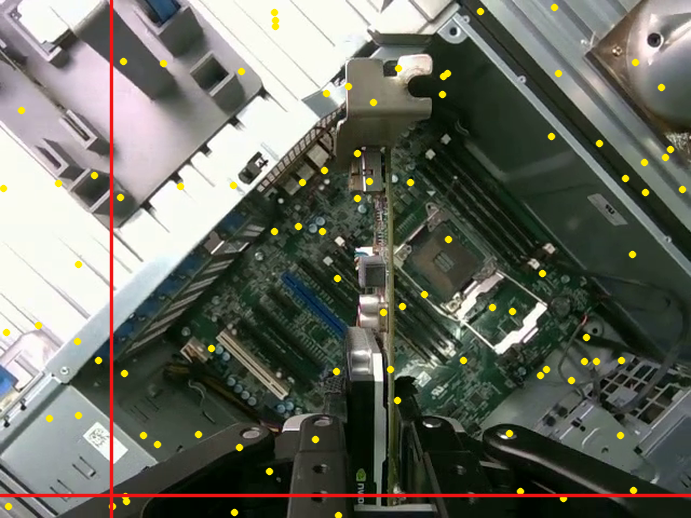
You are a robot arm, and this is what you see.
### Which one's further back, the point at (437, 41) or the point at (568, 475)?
point at (437, 41)

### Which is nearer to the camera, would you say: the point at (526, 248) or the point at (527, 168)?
point at (527, 168)

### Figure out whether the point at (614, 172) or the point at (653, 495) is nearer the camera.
point at (653, 495)

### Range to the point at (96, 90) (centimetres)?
40.2

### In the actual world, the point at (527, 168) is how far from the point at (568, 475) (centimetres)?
31.2

